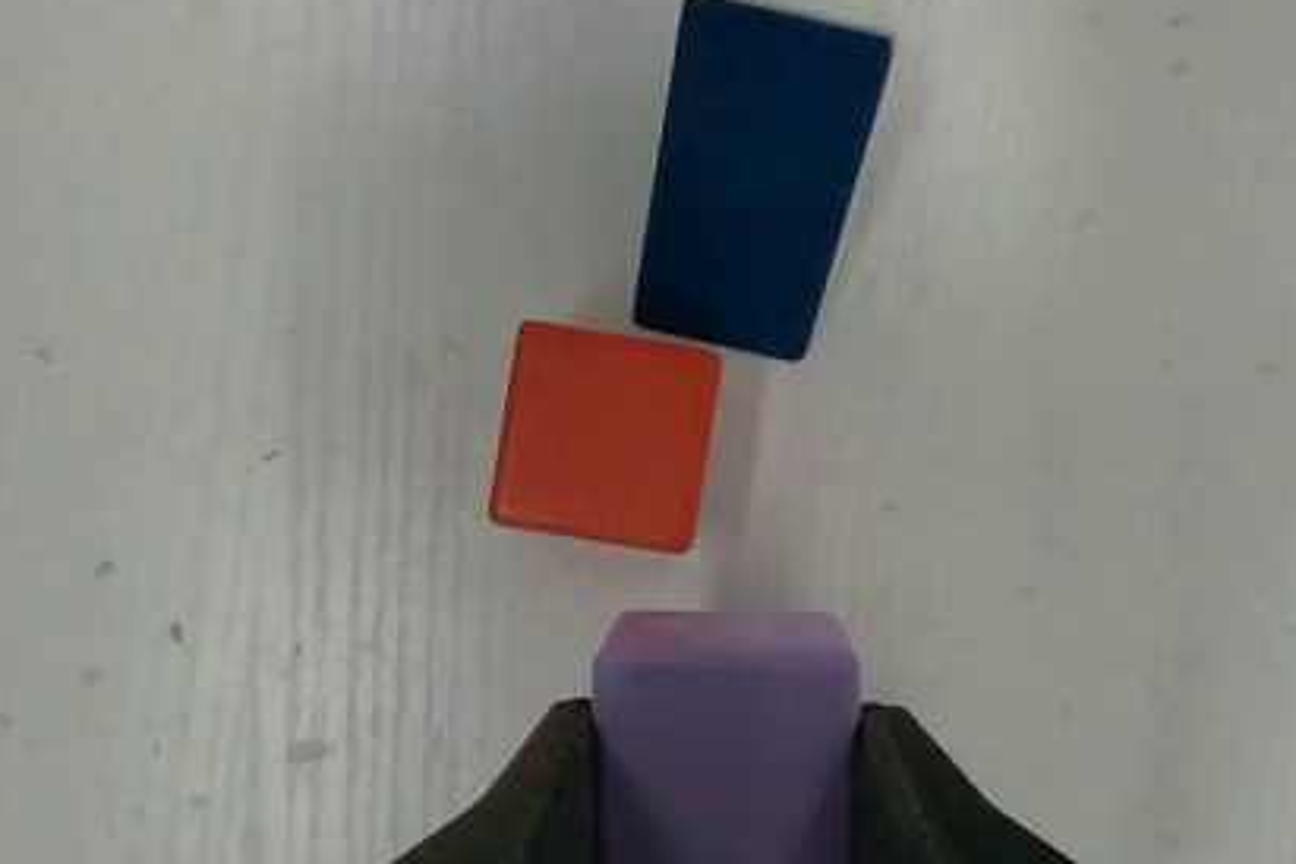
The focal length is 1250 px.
(1) Is the width of the orange-red block at pixel (610,411) under 6 centimeters? Write 1 for yes and 0 for no.
Solution: 1
(2) Considering only the image's vertical axis, to reach the lilac-purple block at pixel (720,711), which way does the orange-red block at pixel (610,411) need to move?
Solution: down
